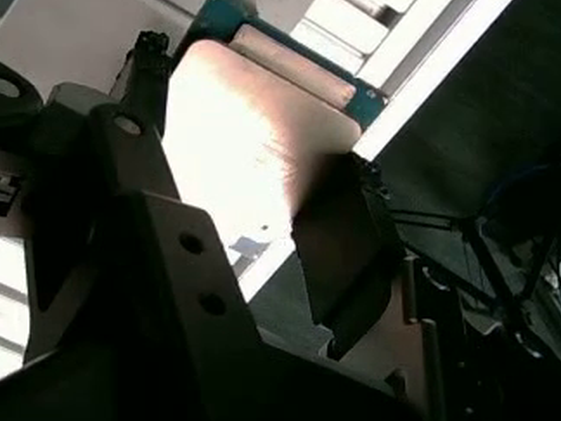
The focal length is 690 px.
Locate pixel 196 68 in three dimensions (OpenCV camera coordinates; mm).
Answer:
(-17, -28, 134)

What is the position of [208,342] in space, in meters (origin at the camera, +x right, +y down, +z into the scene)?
(-0.008, 0.014, 0.073)

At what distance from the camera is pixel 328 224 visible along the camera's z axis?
0.146 metres

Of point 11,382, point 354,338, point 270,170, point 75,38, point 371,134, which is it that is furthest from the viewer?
point 371,134

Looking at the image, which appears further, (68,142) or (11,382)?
(68,142)

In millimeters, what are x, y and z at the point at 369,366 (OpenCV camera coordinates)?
(14, 25, 112)

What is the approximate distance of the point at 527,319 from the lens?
111.0 cm

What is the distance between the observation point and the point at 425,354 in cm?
9.8

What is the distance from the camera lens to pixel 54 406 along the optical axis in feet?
0.221

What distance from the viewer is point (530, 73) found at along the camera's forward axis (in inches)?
49.41

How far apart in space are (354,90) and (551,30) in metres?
1.189

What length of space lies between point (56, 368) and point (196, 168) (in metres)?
0.082

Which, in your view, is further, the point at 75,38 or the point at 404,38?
the point at 404,38

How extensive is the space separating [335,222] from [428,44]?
197 mm

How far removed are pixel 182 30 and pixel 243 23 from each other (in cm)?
17.0

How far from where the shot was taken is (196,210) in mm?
92

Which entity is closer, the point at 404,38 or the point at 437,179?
the point at 404,38

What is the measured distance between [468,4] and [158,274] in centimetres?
26.7

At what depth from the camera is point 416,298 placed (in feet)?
0.369

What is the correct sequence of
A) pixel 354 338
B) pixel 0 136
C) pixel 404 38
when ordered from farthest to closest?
pixel 404 38 > pixel 354 338 > pixel 0 136

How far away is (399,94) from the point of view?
32.9cm

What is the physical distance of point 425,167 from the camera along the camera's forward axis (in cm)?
135.9

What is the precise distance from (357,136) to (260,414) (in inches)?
3.51
